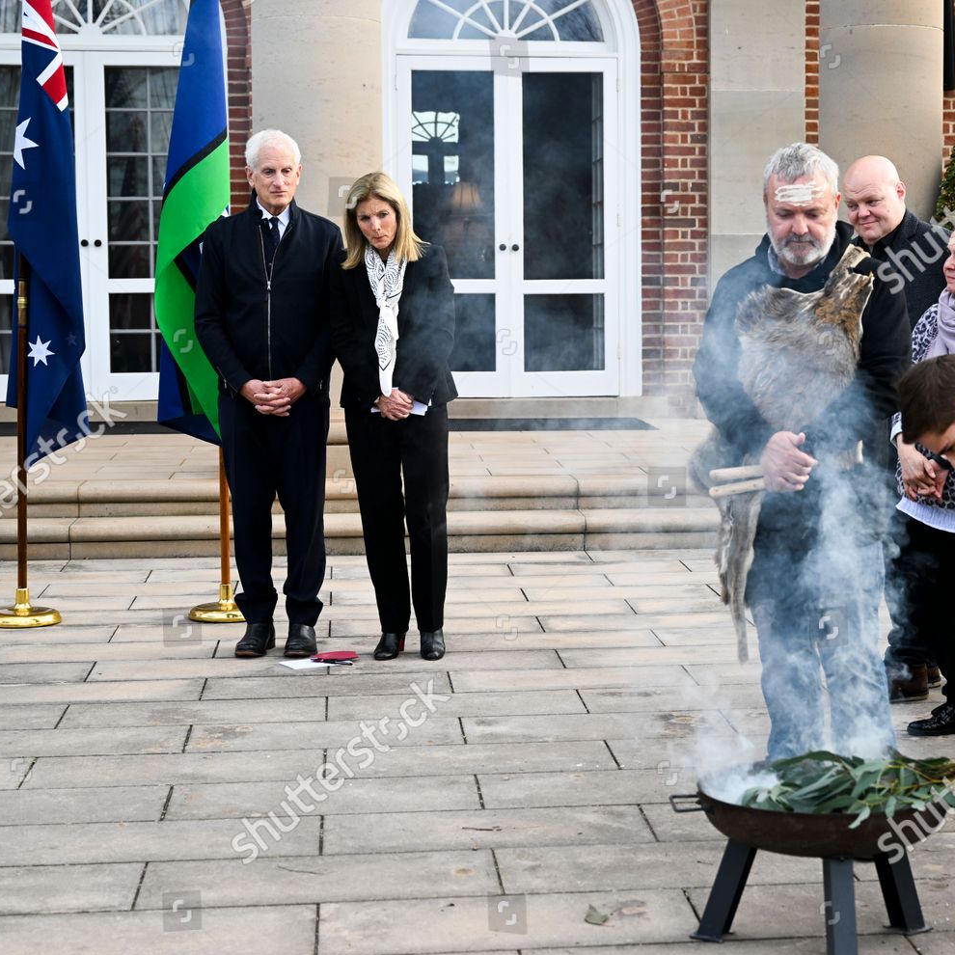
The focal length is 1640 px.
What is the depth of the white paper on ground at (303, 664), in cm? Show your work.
Endpoints: (282, 665), (330, 663)
True size ≈ 19.4 cm
Apparent size = √((330 − 282)² + (665 − 663)²) = 48 px
Distance = focal length × true size / apparent size = 1640 × 19.4 / 48 = 662.8 cm
